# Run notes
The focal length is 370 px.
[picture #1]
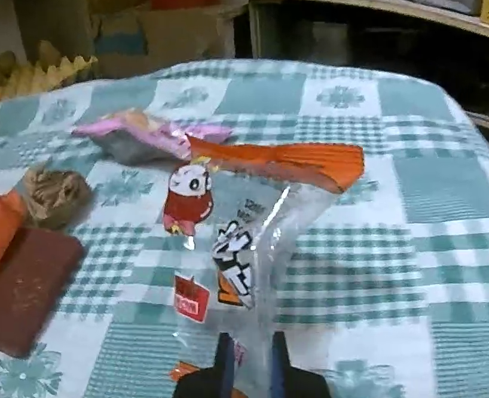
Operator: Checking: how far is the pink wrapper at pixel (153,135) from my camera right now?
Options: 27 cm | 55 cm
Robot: 27 cm
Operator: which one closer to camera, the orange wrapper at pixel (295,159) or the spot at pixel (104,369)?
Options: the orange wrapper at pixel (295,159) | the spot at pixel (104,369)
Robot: the orange wrapper at pixel (295,159)
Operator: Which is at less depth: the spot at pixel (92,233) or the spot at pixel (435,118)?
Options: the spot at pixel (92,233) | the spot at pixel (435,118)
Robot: the spot at pixel (92,233)
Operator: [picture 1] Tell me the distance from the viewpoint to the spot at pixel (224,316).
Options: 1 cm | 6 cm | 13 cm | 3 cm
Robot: 13 cm
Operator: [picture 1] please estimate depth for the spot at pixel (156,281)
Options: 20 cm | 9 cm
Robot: 20 cm
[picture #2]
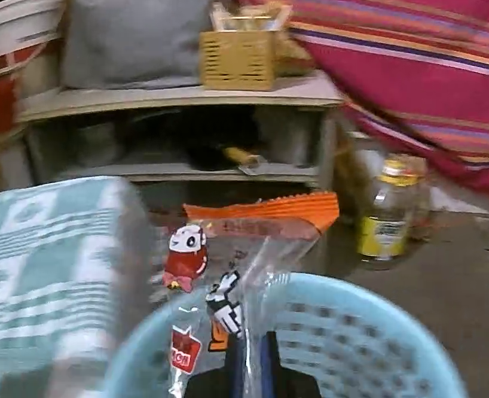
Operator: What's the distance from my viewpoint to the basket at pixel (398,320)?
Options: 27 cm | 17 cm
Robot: 27 cm
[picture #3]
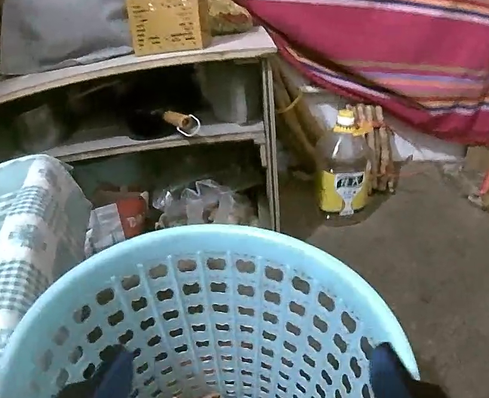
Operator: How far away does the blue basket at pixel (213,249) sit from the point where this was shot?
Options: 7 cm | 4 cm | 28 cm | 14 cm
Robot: 28 cm
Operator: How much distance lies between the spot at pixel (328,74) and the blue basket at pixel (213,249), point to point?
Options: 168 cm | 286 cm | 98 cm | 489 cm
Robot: 98 cm
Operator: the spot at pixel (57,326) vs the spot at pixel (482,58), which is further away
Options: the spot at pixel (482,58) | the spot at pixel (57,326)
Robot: the spot at pixel (482,58)
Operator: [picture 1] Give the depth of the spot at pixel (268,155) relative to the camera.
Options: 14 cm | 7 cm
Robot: 14 cm
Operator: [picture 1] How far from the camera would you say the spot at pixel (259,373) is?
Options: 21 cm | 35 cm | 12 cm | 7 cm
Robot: 12 cm
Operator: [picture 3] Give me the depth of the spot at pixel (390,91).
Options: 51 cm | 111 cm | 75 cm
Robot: 111 cm
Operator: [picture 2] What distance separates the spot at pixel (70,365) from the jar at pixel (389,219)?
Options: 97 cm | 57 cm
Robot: 97 cm
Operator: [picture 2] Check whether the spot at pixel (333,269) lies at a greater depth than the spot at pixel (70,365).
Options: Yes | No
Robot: Yes
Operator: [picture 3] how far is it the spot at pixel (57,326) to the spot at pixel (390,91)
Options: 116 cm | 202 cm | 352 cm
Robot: 116 cm
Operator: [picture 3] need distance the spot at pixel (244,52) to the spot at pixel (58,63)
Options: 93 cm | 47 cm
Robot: 47 cm
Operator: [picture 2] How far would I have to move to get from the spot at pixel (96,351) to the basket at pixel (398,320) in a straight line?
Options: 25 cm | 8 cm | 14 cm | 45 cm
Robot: 25 cm
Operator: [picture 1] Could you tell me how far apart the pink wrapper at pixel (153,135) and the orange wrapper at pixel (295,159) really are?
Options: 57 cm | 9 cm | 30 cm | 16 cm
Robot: 16 cm
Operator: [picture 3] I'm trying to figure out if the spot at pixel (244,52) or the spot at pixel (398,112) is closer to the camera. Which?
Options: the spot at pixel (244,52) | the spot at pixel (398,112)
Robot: the spot at pixel (244,52)
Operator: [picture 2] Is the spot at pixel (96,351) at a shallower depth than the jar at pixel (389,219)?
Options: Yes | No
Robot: Yes
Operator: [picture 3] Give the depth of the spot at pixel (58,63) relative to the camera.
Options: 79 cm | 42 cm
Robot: 79 cm
